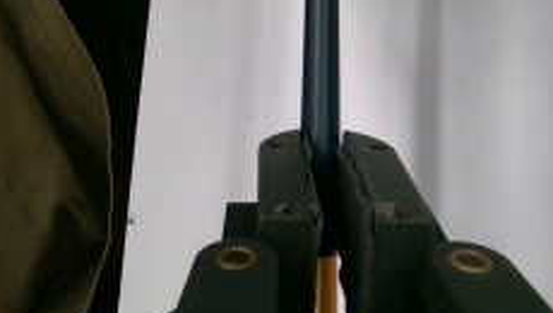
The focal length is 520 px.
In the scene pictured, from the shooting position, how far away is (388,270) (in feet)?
0.23

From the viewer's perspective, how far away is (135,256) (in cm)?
19.0

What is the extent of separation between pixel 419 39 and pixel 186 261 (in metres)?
0.12

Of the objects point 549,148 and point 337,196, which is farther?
point 549,148

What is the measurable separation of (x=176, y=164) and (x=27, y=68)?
0.16m

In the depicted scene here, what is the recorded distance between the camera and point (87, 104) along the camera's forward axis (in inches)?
11.80

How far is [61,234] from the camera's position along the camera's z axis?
0.923ft

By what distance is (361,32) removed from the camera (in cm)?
19.3

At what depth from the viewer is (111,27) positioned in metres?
0.32

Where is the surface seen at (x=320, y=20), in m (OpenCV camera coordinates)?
(0.008, -0.025, 0.094)

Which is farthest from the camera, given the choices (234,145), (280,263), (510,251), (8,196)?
(8,196)

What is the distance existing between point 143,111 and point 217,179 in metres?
0.04

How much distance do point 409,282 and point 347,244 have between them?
0.045 feet

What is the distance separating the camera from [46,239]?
0.901 feet

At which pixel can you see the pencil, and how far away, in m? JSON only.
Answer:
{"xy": [318, 51], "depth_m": 0.093}

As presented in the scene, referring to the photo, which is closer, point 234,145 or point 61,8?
point 234,145

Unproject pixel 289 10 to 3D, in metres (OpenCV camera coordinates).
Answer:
(0.005, -0.056, 0.199)

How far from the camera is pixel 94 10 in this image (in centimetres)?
32.6
